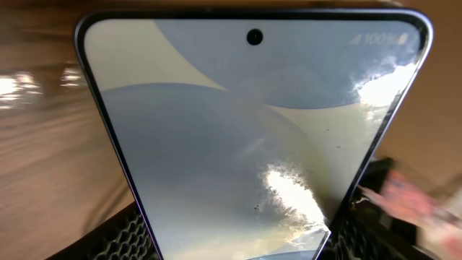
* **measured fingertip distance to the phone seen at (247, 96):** 58 mm
